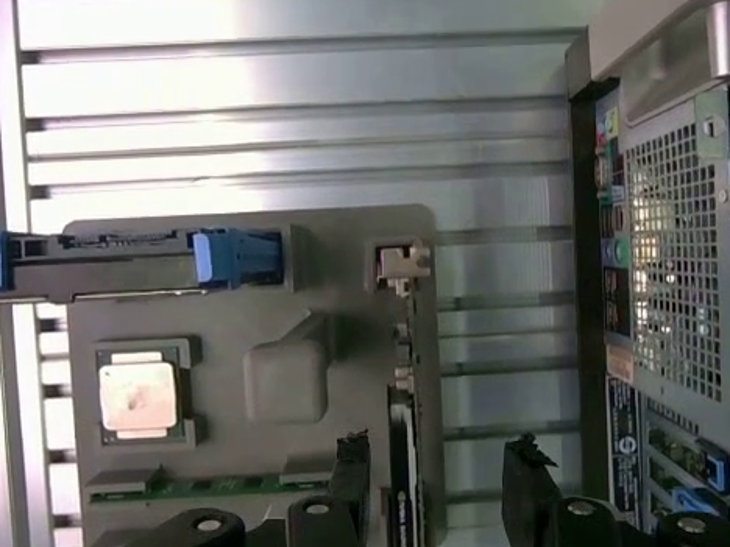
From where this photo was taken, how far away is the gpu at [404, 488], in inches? 11.5 in
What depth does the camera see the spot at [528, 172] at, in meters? 0.365 m
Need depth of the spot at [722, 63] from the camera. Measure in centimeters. 20.4 cm
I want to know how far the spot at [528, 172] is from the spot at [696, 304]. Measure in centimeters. 15.0 cm
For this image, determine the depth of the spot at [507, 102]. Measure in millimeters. 364 mm
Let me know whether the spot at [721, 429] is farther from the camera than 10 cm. yes
